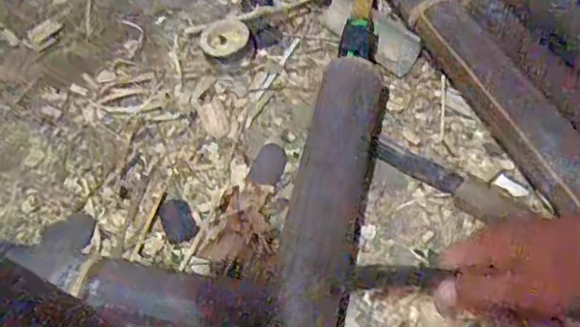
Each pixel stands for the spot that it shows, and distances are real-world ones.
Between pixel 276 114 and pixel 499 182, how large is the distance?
29.4 centimetres

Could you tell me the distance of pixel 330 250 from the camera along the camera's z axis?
0.633 metres

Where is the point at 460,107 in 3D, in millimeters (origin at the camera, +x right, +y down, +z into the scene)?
(219, -71, 707)

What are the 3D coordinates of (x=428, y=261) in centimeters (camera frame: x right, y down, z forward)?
(15.5, 10.9, 61.4)

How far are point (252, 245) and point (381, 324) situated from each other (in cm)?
16.7

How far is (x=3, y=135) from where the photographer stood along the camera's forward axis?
0.763m

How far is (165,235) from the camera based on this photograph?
654 mm

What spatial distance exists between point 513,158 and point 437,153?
8.8cm

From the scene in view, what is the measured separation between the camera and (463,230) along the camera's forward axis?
2.068 feet

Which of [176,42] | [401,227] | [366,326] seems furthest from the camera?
[176,42]

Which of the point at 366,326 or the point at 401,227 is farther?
the point at 401,227

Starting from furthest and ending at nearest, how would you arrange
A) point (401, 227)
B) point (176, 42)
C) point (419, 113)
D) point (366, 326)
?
point (176, 42), point (419, 113), point (401, 227), point (366, 326)

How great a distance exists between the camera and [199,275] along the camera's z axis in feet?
2.011

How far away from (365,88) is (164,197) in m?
0.304

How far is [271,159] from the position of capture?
0.715 m

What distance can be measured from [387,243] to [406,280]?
0.048 m

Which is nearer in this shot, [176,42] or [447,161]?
[447,161]

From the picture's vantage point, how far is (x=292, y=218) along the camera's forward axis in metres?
0.653

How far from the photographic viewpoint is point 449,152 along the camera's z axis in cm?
68.4

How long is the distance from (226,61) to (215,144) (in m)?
0.137

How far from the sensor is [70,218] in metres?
0.681

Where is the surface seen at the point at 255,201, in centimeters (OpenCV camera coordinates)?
(-4.2, 4.6, 66.8)

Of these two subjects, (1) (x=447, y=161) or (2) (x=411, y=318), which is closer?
(2) (x=411, y=318)
